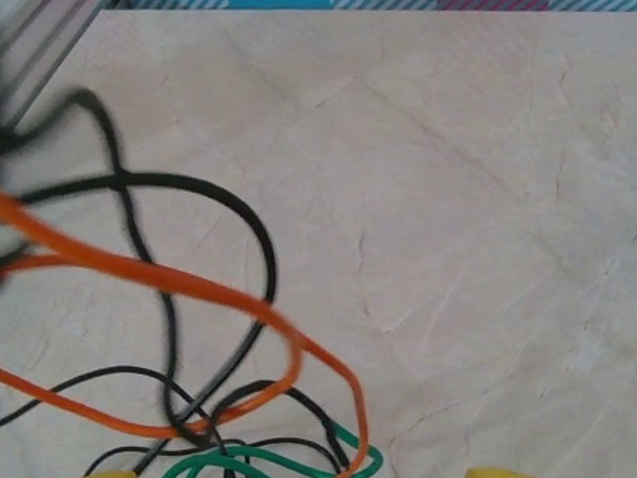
As far as I can tell, the point at (268, 253) is 0.262 m from the camera.
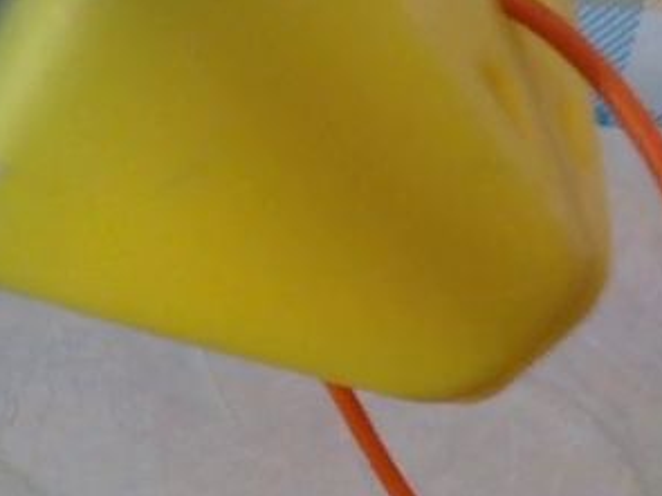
As far as I can tell, the point at (488, 476) is 0.369 m from the camera.
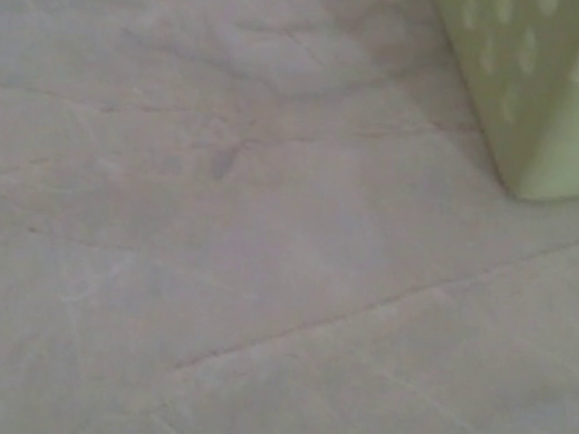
As far as I can tell, the point at (117, 174) is 0.168 m from the camera.
